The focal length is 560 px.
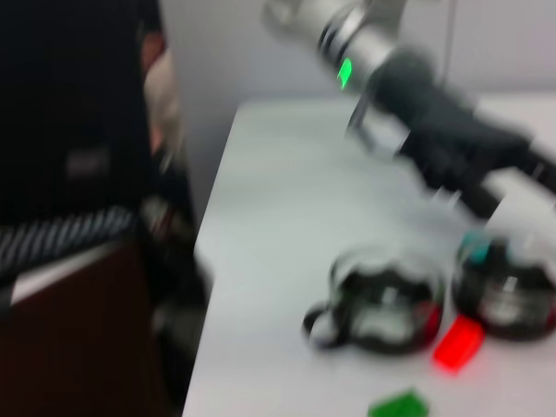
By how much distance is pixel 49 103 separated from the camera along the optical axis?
742 millimetres

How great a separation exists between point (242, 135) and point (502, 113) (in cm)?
32.0

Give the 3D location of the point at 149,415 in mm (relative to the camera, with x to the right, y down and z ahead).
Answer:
(-258, 416, 1132)

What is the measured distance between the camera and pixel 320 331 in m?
0.383

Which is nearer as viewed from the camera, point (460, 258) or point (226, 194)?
point (460, 258)

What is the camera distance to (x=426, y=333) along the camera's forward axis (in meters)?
0.362

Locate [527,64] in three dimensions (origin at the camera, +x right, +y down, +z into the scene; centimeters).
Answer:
(35.1, -20.3, 79.1)

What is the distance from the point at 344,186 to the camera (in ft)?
1.816

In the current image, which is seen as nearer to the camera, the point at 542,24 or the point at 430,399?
the point at 430,399

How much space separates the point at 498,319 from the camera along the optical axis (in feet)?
1.200

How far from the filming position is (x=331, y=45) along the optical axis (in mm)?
455

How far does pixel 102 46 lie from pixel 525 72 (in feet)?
1.909

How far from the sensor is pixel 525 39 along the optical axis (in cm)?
77.2

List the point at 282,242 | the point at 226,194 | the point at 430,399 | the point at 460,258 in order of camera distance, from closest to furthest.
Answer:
the point at 430,399 → the point at 460,258 → the point at 282,242 → the point at 226,194

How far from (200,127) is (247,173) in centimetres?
30.5

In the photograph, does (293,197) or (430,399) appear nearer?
(430,399)

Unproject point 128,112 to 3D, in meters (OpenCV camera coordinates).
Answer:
(-0.209, -0.135, 0.791)

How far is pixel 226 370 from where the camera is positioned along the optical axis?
35.9 centimetres

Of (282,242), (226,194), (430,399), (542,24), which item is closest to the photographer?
(430,399)

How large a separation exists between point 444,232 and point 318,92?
15.86 inches

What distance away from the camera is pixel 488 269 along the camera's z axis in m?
0.401

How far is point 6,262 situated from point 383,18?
0.613 metres

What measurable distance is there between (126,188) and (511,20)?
1.943 feet
